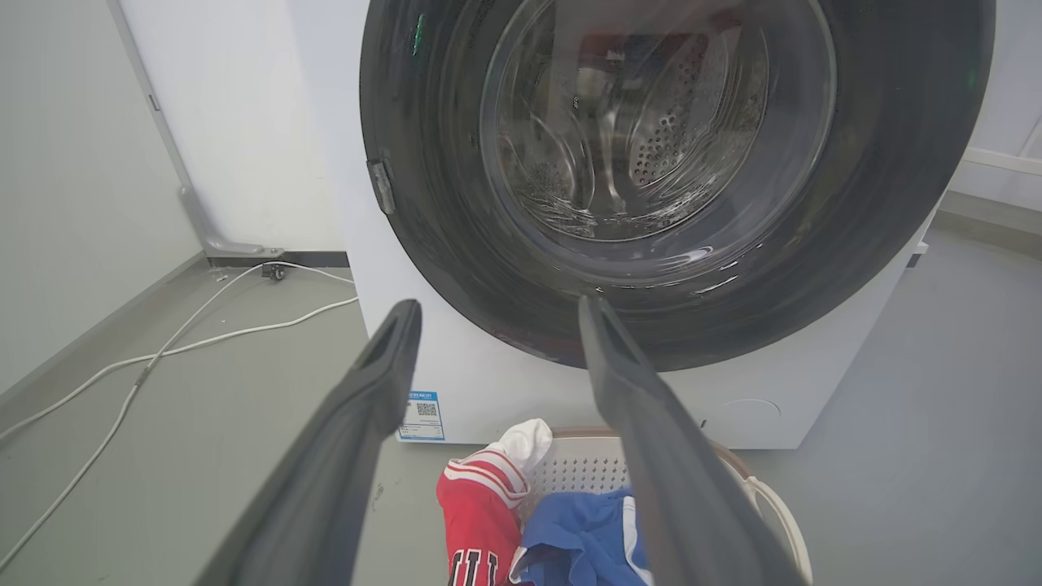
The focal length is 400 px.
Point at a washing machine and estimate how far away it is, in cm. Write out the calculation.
Location: (678, 157)
Endpoints: (342, 224), (927, 224)
Apparent size = 927 − 342 = 585 px
Actual size ≈ 54.6 cm
Distance from the camera = focal length × actual size / apparent size = 400 × 54.6 / 585 = 37.3 cm
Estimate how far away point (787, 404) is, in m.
0.531
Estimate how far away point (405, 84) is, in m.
0.313
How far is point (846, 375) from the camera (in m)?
0.743
